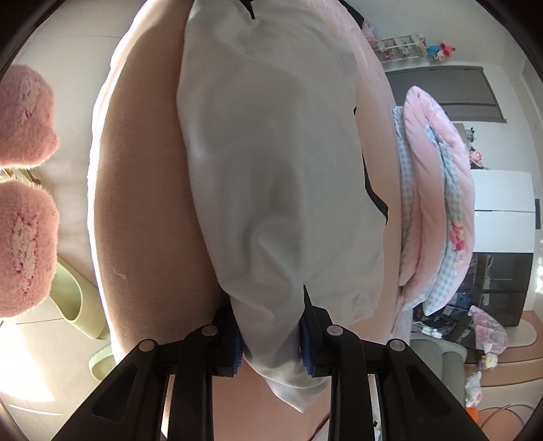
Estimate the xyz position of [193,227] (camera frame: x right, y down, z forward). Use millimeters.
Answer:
(-34, -4, 87)

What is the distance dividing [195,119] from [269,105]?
0.036 metres

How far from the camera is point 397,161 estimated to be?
2.207 ft

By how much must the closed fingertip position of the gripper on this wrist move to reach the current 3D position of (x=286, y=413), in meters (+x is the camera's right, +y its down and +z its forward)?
(0.014, 0.135, 0.017)

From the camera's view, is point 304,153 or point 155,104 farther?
point 304,153

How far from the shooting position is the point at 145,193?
0.071 meters

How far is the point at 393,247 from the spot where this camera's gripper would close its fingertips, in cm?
53.4

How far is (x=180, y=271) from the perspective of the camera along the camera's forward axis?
83 millimetres

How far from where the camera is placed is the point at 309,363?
0.068 meters

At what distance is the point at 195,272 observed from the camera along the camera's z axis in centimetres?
8.9

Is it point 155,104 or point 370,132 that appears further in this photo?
point 370,132

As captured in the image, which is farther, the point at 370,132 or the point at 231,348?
the point at 370,132

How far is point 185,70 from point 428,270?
0.860m

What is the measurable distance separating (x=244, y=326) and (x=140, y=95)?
0.112 meters

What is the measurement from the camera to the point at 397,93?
2.097 meters

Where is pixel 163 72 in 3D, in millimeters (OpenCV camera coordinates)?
(-51, -77, 66)

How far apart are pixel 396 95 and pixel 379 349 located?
11.230ft

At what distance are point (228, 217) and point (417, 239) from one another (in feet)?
2.670

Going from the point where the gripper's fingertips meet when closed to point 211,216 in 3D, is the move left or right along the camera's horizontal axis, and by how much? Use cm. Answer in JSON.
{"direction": "left", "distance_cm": 2.5}

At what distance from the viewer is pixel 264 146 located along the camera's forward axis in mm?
87

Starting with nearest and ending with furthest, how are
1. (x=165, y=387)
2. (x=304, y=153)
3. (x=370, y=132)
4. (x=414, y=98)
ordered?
(x=165, y=387) → (x=304, y=153) → (x=370, y=132) → (x=414, y=98)

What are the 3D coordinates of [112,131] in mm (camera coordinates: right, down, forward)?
(-63, -41, 57)

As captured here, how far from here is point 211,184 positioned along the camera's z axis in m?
0.079

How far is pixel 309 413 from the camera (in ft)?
0.593

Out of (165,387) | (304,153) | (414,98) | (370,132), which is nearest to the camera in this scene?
(165,387)

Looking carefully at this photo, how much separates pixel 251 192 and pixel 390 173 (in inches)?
22.35

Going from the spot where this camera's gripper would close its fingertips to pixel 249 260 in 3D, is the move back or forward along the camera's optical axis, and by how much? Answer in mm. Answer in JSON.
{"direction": "back", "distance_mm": 44}
